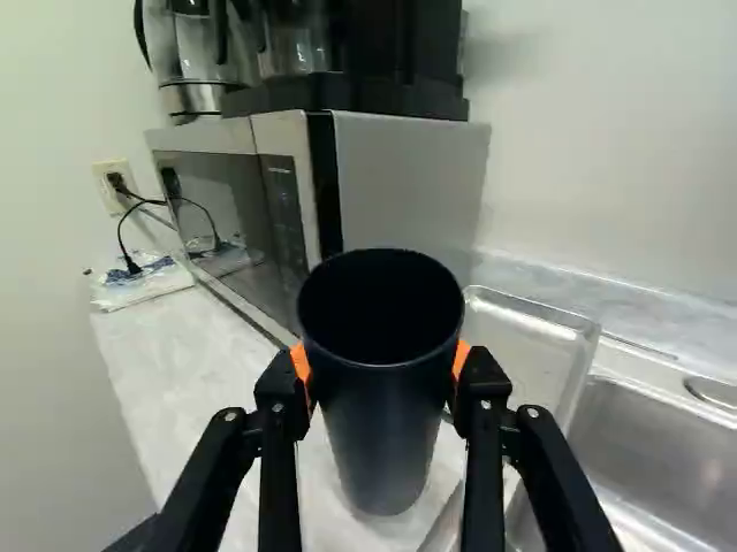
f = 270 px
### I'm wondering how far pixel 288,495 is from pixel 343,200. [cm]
Approx. 22.8 centimeters

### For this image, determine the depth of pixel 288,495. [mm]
Approx. 90 millimeters

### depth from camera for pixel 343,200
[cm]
Approx. 26.1 centimeters

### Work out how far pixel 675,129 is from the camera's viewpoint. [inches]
Approx. 14.3 inches

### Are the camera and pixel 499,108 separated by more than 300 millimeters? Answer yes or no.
Yes

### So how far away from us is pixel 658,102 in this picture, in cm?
Approx. 36.5 centimeters

